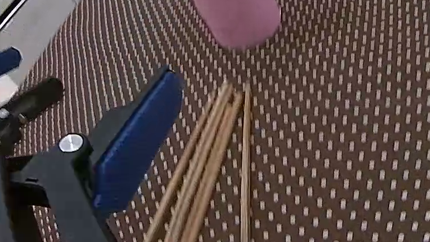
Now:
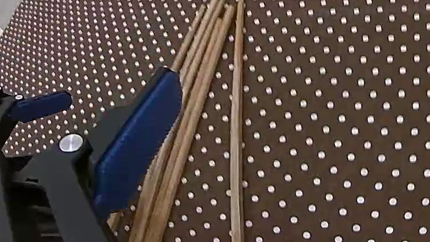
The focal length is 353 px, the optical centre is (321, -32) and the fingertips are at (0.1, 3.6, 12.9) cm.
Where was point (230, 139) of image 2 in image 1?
[240, 206]
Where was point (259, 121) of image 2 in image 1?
[264, 193]
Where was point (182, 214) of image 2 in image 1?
out of view
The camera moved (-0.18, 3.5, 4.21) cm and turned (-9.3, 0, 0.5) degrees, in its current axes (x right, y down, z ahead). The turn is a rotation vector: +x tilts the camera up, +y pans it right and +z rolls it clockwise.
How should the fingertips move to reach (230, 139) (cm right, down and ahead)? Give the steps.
Match in image 1: (240, 206)
Lens distortion: too large to triangulate
Depth ≈ 19.8 cm
Right of the camera ≈ -5.8 cm
Down from the camera ≈ 10.8 cm
From the fingertips = (right, down, depth) − fingertips = (-5.8, 10.8, 19.8) − (0.1, 3.6, 12.9) = (-5.9, 7.2, 6.9) cm
Between the fingers? no
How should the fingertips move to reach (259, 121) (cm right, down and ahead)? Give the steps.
Match in image 1: (264, 193)
Lens distortion: too large to triangulate
Depth ≈ 20.3 cm
Right of the camera ≈ -3.9 cm
Down from the camera ≈ 9.6 cm
From the fingertips = (right, down, depth) − fingertips = (-3.9, 9.6, 20.3) − (0.1, 3.6, 12.9) = (-4.0, 6.0, 7.4) cm
Between the fingers? no
